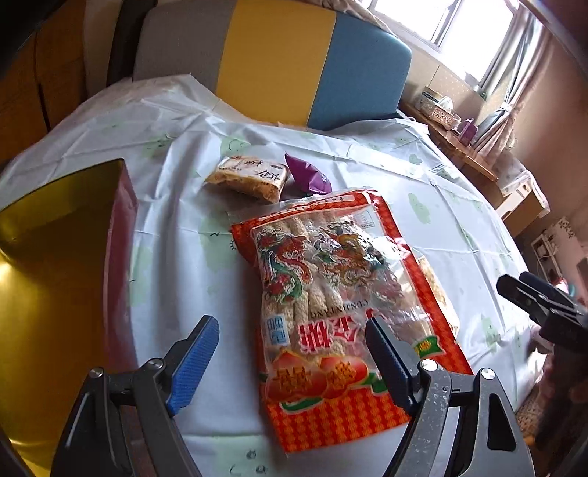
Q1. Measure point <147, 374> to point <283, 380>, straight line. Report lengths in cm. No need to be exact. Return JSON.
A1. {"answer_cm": 9}

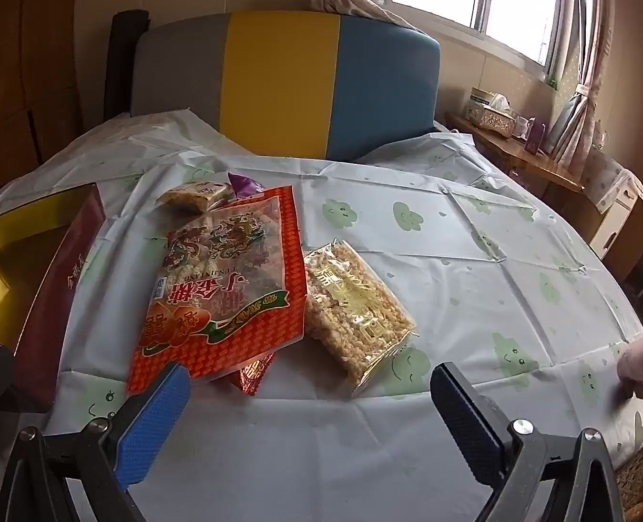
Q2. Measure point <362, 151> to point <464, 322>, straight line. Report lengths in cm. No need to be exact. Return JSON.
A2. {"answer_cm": 82}

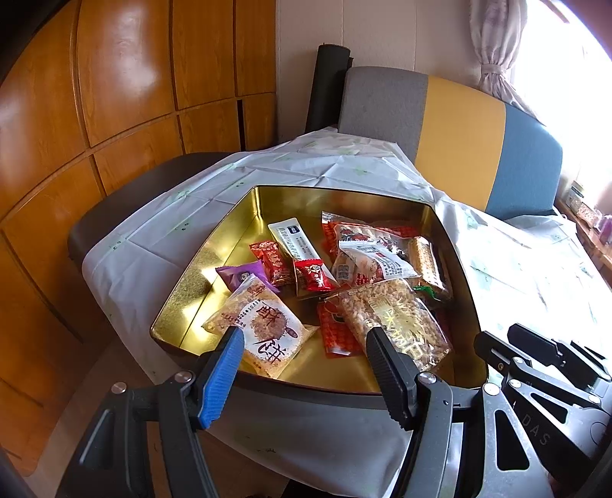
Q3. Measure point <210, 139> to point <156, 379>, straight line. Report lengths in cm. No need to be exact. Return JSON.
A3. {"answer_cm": 103}

